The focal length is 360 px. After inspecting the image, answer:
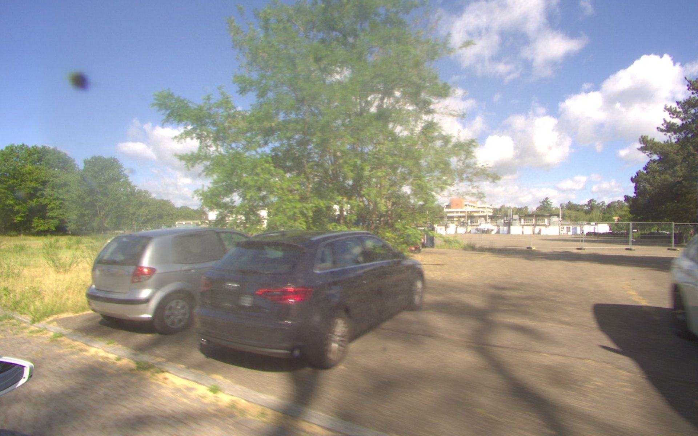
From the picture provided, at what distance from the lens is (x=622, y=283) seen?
8497 mm

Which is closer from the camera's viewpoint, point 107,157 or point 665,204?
point 665,204

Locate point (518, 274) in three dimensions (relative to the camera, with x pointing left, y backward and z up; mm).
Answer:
(-4649, -9810, -1329)

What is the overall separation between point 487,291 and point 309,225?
5.07 m

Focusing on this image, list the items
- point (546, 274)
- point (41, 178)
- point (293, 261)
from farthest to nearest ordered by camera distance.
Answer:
point (41, 178) → point (546, 274) → point (293, 261)

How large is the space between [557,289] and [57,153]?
93023 millimetres

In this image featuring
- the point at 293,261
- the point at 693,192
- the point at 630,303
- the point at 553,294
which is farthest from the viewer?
the point at 693,192

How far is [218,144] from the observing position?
10.3m

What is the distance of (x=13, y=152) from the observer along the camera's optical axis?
2758 inches

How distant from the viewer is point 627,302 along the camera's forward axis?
6568mm

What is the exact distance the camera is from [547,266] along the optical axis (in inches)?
459

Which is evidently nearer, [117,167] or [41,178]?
[117,167]

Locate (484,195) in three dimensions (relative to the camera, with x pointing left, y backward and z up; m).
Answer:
(-5.70, -15.09, 1.19)

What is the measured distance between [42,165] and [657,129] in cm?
9746

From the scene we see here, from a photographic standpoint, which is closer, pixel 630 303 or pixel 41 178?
pixel 630 303

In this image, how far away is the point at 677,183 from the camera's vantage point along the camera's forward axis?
3390cm

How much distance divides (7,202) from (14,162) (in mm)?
19444

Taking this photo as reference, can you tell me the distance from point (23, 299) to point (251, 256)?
18.6 ft

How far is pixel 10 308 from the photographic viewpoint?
21.8 feet

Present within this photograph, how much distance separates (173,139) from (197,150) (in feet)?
4.13

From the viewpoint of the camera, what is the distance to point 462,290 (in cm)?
768

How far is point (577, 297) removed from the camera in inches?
276

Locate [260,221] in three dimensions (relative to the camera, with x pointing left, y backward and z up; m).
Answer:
(2.29, -9.20, 0.08)
